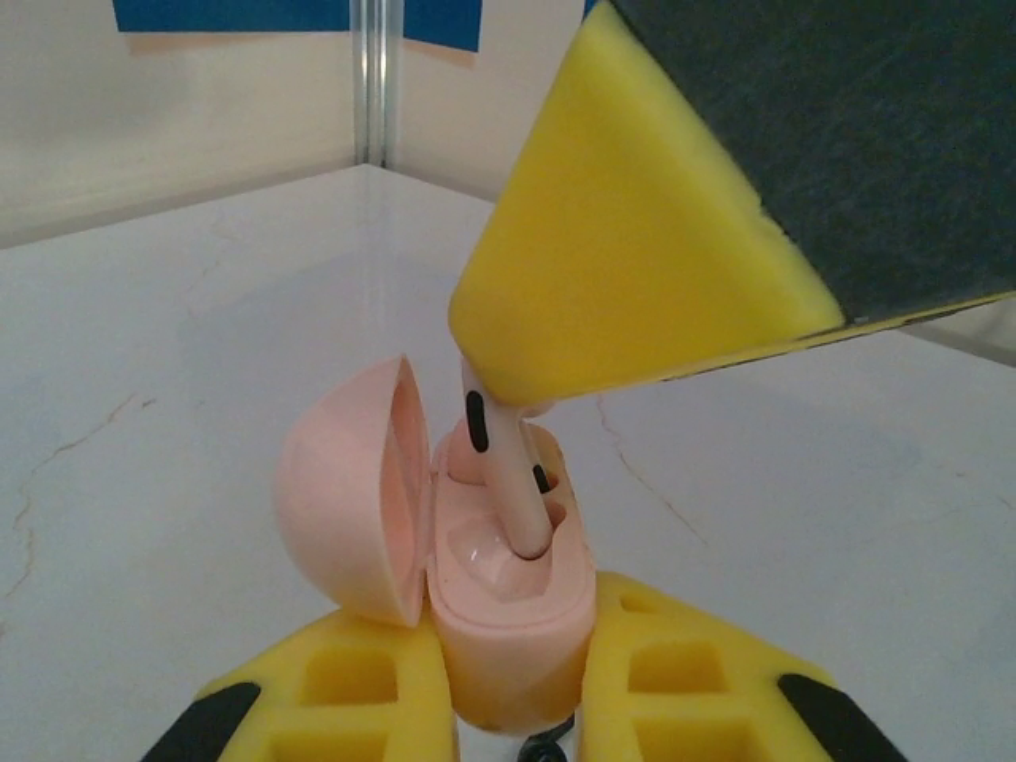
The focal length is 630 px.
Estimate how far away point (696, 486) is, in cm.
30.5
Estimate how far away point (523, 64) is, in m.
0.621
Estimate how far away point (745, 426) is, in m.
0.354
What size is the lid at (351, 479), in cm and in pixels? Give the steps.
Actual size ≈ 2.9 cm
Edges: (351, 380), (351, 610)
Size in pixels = 610 - 380 = 230 px
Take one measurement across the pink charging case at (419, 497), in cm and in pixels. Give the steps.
Actual size ≈ 4.3 cm
Edges: (317, 405), (586, 647)
Size in pixels = sqrt((586 - 317)^2 + (647 - 405)^2) = 362 px
